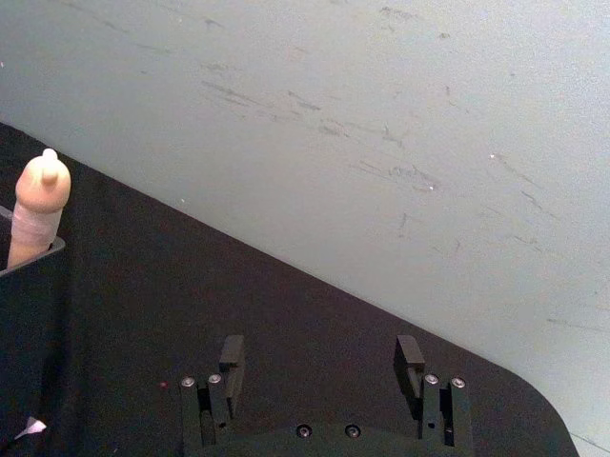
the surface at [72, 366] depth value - 10in
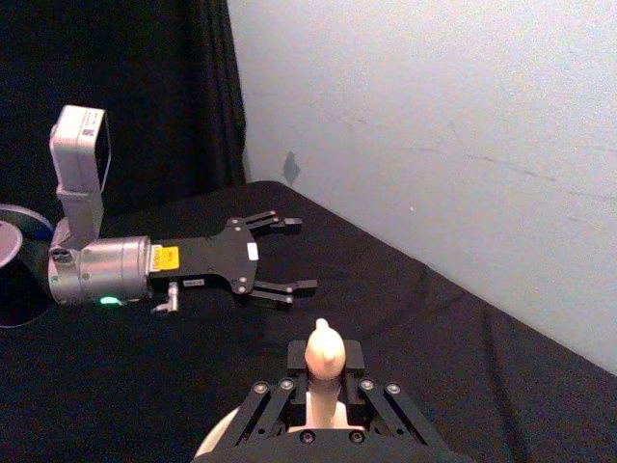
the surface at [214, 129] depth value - 35in
